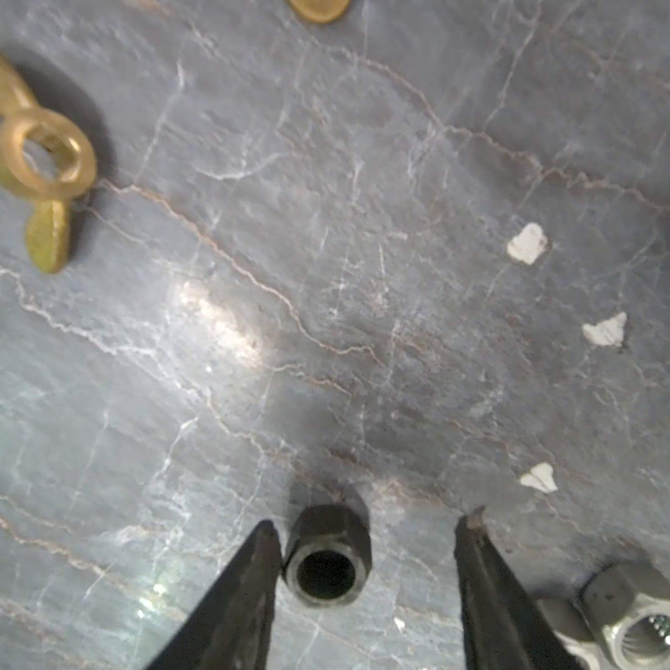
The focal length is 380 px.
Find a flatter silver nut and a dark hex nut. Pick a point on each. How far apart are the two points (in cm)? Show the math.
Flatter silver nut: at (559, 612), depth ≈ 11.1 cm
Dark hex nut: at (330, 560), depth ≈ 10.0 cm
Offset across the image ≈ 6.8 cm
Depth offset = 11.1 - 10.0 = 1.1 cm
Distance = √(offset across the image² + depth offset²) = √(6.8² + 1.1²) = 6.9 cm
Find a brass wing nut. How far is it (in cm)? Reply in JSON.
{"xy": [29, 123], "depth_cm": 6.9}
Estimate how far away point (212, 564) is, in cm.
10.8
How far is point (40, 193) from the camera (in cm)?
7.1
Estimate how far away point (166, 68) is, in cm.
7.9
